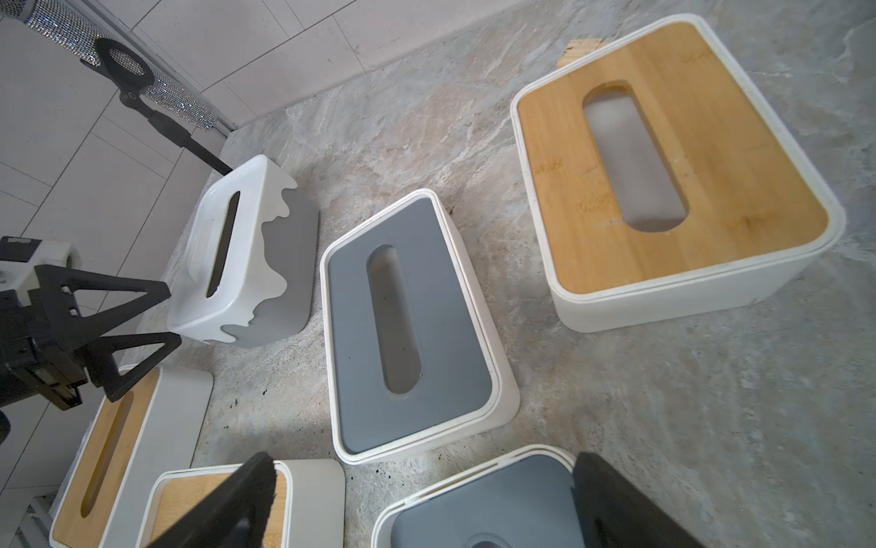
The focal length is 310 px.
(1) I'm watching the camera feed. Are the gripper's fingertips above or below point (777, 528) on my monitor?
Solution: Above
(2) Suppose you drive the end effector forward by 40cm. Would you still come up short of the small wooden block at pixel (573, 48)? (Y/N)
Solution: N
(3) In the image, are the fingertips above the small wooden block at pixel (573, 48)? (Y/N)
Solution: N
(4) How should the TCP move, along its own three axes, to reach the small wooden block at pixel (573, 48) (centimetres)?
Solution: Right: 15.2cm, up: 15.5cm and forward: 32.8cm
